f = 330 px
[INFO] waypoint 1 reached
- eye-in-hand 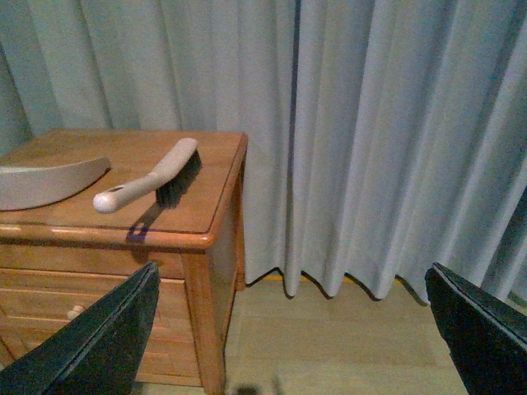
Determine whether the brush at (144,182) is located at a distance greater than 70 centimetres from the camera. No
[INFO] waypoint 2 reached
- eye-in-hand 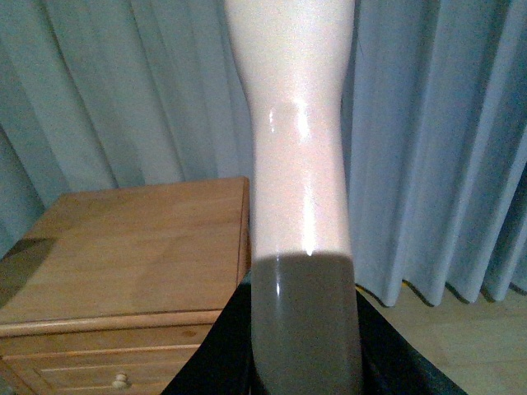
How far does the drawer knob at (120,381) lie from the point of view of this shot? Roughly 58.8 centimetres
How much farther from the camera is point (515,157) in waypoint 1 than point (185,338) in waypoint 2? 22.1 centimetres
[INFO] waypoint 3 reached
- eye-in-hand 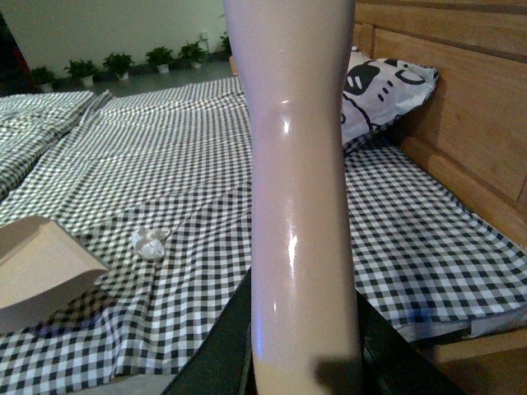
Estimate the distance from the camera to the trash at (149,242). Roughly 59.3 centimetres
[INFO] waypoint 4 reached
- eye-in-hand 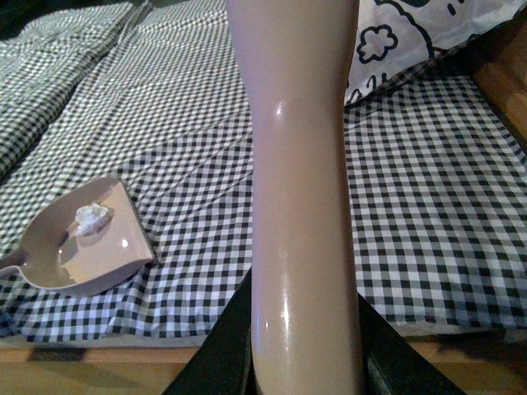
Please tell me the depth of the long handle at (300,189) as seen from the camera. Roughly 7.6 centimetres
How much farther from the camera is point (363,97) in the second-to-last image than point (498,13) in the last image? 24.7 centimetres
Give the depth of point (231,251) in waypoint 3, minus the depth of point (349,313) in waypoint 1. -38.4 centimetres
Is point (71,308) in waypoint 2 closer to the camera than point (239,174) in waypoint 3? Yes
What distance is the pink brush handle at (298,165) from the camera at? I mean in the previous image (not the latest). Roughly 8.1 centimetres
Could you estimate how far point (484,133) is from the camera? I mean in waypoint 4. Roughly 52.4 centimetres
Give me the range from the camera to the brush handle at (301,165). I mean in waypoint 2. Roughly 7.6 centimetres
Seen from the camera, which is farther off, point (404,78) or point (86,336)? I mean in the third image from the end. Point (404,78)
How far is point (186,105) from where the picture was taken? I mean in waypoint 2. Roughly 73.0 centimetres
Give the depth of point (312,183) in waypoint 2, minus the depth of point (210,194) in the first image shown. -44.9 centimetres
